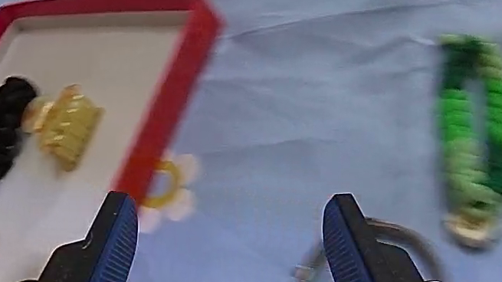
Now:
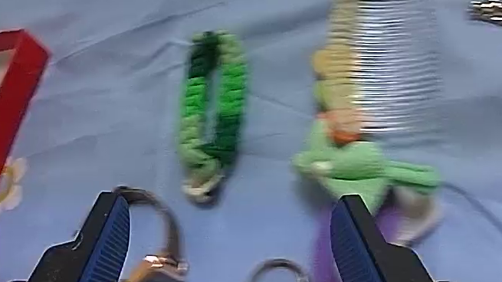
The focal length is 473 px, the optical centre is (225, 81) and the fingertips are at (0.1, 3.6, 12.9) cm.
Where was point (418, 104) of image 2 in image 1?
out of view
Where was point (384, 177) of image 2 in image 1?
out of view
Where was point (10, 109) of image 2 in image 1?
[177, 88]
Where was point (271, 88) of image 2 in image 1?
out of view
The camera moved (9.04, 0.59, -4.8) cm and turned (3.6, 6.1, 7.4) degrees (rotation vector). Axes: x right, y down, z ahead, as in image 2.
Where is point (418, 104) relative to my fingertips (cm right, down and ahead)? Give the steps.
Same point in image 1: out of view, so can't triangulate
Estimated depth: about 18.2 cm
Right of the camera: about 7.9 cm
Down from the camera: about 1.0 cm
Offset = (right, down, depth) - fingertips = (7.9, 1.0, 18.2) - (0.1, 3.6, 12.9) = (7.8, -2.6, 5.3) cm
If I closed now, would that point be between the fingertips? no
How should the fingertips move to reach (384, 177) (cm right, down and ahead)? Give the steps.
Same point in image 1: out of view, so can't triangulate
Estimated depth: about 14.2 cm
Right of the camera: about 5.1 cm
Down from the camera: about 3.1 cm
Offset = (right, down, depth) - fingertips = (5.1, 3.1, 14.2) - (0.1, 3.6, 12.9) = (5.0, -0.5, 1.3) cm
If I closed now, would that point be between the fingertips? maybe
